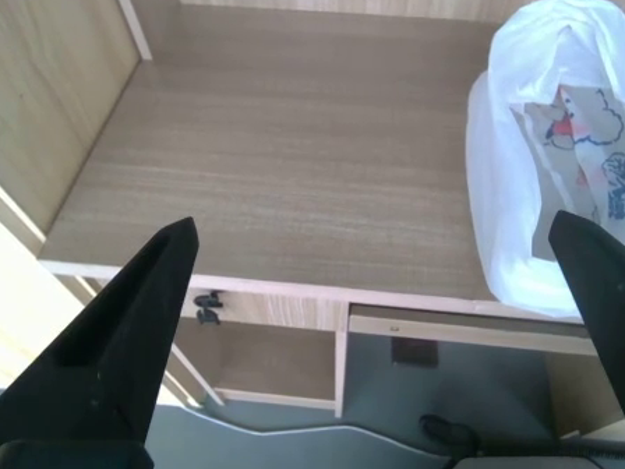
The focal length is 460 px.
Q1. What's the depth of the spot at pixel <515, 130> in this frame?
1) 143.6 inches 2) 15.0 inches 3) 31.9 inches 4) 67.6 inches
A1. 2) 15.0 inches

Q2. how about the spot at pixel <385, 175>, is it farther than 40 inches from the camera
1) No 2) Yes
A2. 1) No

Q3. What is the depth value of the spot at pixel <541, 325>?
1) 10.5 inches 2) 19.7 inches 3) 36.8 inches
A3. 2) 19.7 inches

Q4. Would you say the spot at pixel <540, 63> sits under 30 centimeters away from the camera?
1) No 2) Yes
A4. 1) No

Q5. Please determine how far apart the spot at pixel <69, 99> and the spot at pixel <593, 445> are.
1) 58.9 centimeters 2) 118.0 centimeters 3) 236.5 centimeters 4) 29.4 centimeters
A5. 2) 118.0 centimeters

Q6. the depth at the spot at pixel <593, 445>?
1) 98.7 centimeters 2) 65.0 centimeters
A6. 1) 98.7 centimeters

